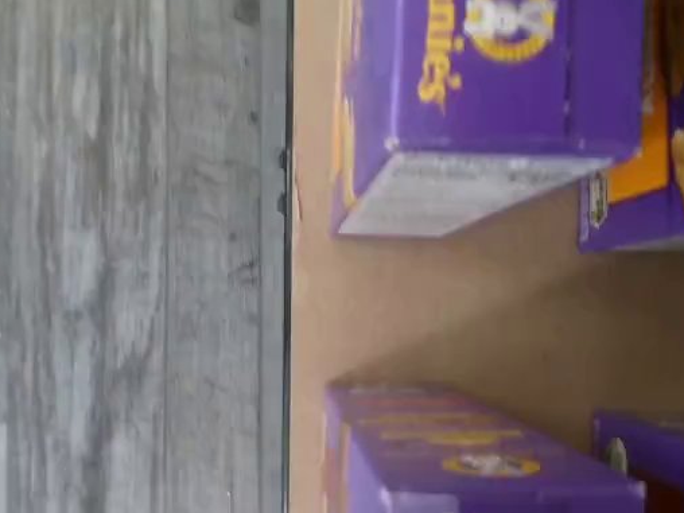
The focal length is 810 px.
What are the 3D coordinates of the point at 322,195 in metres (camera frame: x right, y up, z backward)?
(-0.008, 0.026, -0.346)

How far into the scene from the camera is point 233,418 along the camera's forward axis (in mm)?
406

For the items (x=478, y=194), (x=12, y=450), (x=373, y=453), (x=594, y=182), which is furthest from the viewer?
(x=12, y=450)

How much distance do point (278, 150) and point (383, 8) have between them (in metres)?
0.254

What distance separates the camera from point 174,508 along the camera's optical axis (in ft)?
1.314

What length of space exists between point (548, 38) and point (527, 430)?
0.103 m

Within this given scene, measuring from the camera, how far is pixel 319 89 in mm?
349

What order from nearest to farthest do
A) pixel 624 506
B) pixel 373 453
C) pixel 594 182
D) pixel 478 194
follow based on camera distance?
1. pixel 624 506
2. pixel 373 453
3. pixel 478 194
4. pixel 594 182

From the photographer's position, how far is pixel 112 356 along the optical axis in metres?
0.403

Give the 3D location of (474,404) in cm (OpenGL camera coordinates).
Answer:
(4.2, -4.7, -26.0)

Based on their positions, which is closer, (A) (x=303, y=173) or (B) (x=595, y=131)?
(B) (x=595, y=131)

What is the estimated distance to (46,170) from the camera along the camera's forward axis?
0.406m

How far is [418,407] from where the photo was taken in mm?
255

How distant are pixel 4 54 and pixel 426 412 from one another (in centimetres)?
29.4

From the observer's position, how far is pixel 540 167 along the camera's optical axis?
0.529 ft

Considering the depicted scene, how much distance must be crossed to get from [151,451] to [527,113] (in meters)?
0.310

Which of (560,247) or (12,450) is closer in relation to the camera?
(560,247)

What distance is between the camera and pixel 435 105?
147 millimetres

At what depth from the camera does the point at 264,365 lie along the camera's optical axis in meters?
0.409

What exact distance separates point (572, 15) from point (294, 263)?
0.211m

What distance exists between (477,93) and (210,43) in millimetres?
296

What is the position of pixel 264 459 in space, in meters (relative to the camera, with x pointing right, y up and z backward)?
(-0.039, -0.102, -0.406)
